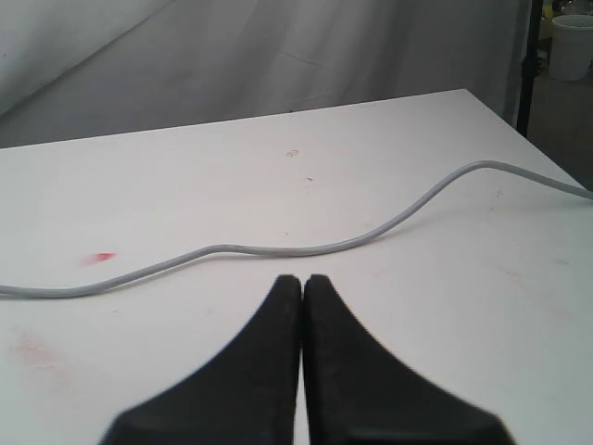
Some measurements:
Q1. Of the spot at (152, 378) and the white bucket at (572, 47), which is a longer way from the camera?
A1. white bucket at (572, 47)

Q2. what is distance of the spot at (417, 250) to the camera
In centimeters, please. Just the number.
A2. 40.2

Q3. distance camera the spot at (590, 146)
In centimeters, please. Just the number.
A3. 204.8

